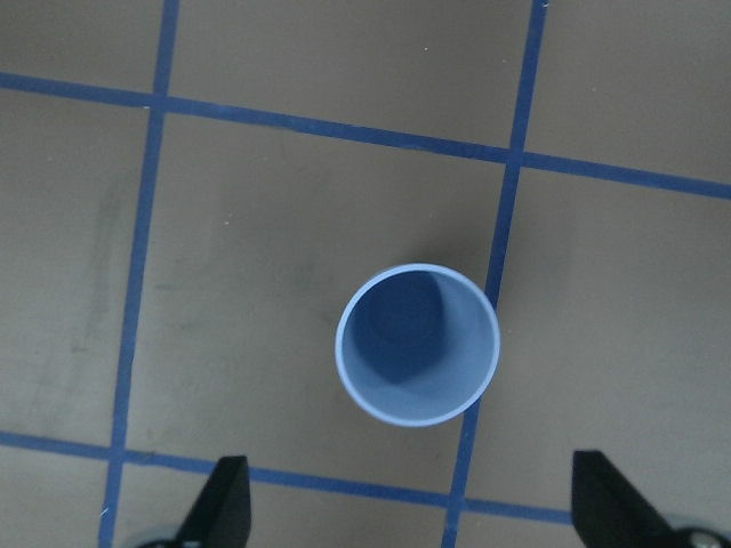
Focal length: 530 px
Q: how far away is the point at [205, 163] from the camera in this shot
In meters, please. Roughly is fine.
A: 0.34
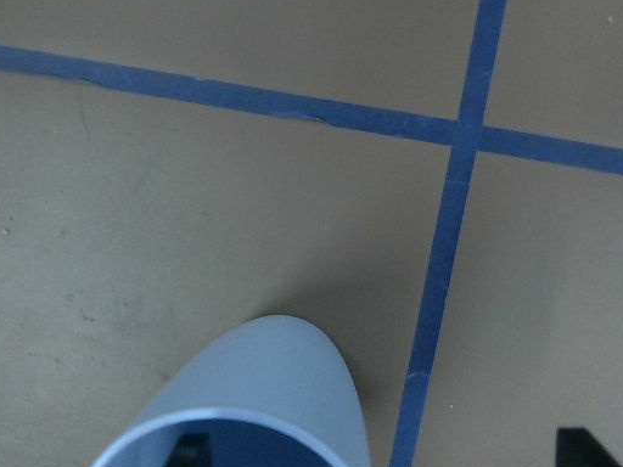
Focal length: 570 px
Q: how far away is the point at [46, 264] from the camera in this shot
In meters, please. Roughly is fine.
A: 0.24
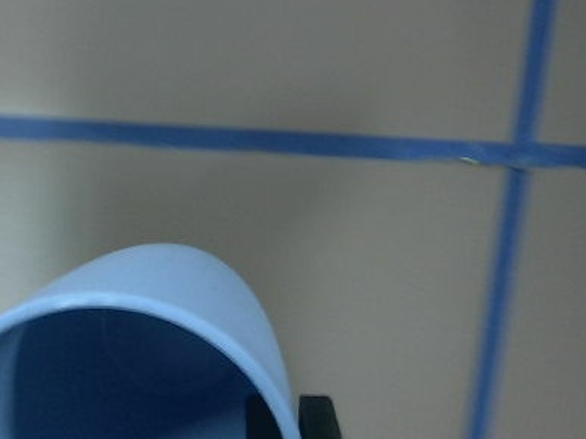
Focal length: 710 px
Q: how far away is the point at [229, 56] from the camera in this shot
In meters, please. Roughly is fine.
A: 0.28
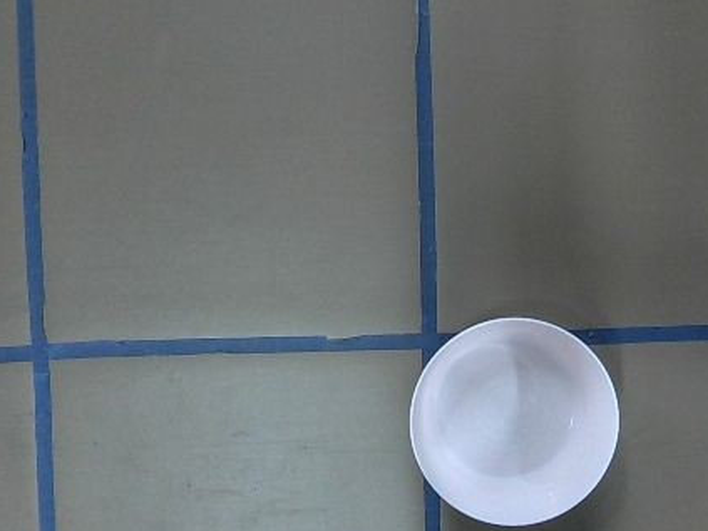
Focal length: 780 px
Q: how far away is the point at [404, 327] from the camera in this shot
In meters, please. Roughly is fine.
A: 0.48
